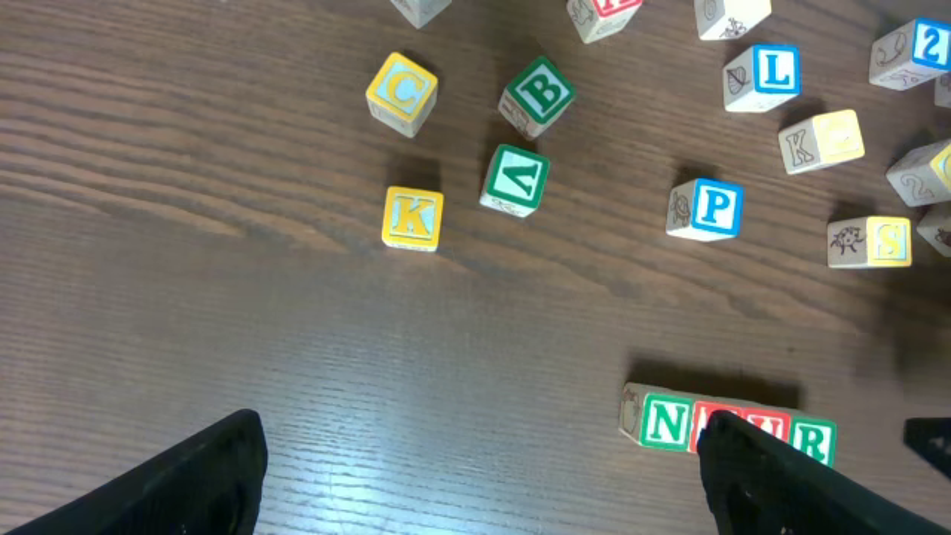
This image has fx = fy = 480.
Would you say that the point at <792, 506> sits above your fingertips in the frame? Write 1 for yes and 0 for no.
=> 0
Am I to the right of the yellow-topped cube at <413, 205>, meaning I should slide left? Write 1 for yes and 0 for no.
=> 1
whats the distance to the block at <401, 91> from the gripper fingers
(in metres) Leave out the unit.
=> 0.214
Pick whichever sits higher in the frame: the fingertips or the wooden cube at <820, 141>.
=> the wooden cube at <820, 141>
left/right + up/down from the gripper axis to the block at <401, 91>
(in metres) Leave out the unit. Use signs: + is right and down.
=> [-0.041, -0.043]
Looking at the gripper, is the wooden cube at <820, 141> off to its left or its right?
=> right
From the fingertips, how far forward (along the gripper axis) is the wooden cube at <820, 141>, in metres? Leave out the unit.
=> 0.222
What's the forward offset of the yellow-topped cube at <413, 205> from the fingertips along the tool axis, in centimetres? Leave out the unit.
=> 17.6
